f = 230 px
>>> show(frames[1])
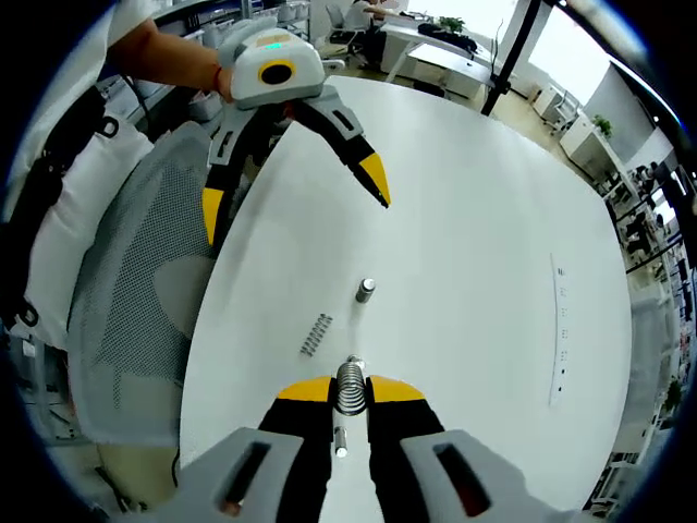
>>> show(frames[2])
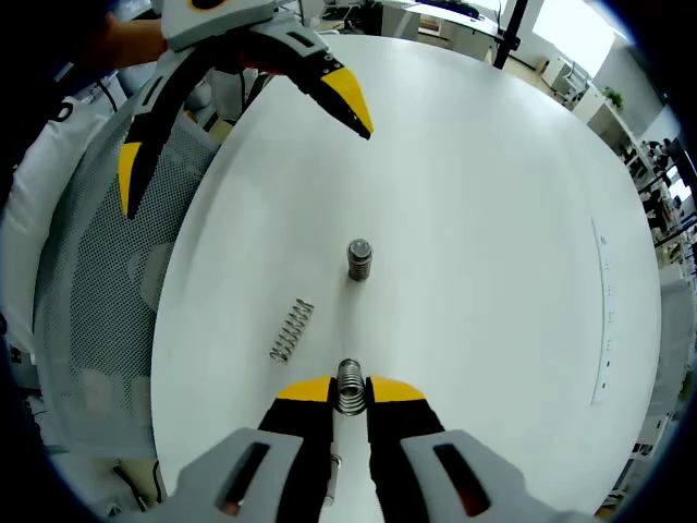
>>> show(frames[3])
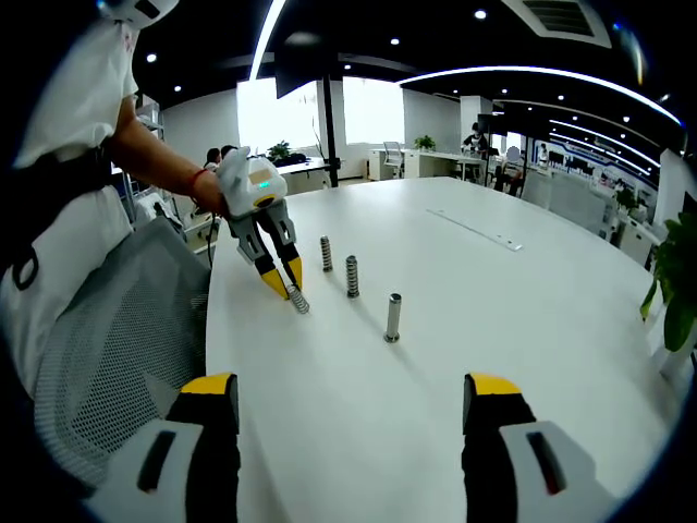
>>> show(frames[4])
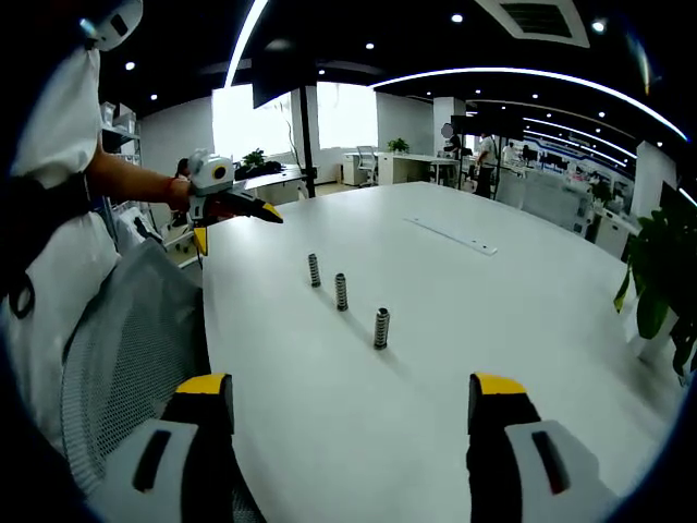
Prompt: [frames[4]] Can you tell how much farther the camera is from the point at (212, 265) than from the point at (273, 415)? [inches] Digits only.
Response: 11.5

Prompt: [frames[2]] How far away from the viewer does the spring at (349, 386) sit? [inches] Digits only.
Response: 4.0

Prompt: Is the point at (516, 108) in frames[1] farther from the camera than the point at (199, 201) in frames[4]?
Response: Yes.

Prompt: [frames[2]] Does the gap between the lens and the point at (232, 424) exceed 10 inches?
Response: No.

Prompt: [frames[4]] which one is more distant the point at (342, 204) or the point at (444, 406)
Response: point at (342, 204)

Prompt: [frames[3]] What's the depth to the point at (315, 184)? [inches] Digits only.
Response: 111.2

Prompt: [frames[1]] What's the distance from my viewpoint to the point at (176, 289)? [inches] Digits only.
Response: 9.8

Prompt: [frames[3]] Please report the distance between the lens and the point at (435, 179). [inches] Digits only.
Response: 42.8

